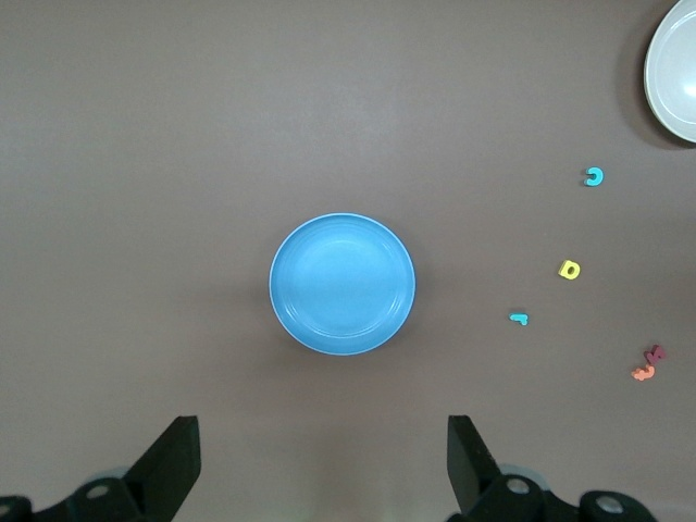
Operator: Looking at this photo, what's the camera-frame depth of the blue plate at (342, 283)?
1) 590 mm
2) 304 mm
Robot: 1) 590 mm
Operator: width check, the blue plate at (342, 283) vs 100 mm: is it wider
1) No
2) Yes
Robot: 2) Yes
